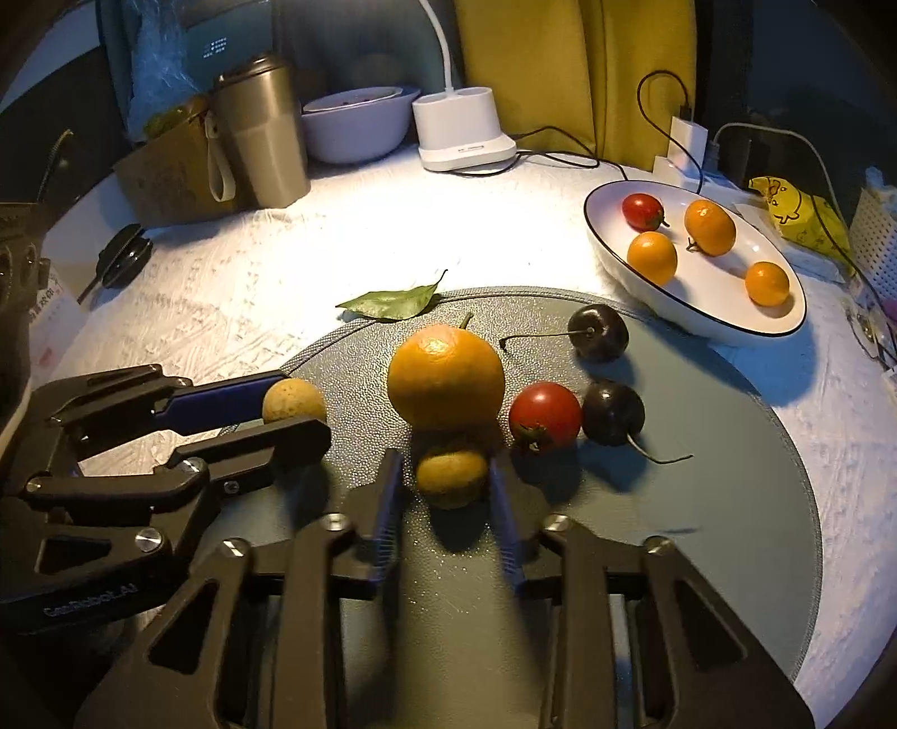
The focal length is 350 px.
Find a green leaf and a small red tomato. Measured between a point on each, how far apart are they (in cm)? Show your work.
Green leaf: at (378, 304), depth ≈ 19.1 cm
Small red tomato: at (546, 414), depth ≈ 11.5 cm
Gap across the image ≈ 8.9 cm
Depth gap = 19.1 - 11.5 = 7.6 cm
Straight-line distance = √(gap across the image² + depth gap²) = √(8.9² + 7.6²) = 11.7 cm
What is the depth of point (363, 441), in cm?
14.2
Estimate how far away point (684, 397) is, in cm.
13.6
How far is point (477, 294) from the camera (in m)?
0.191
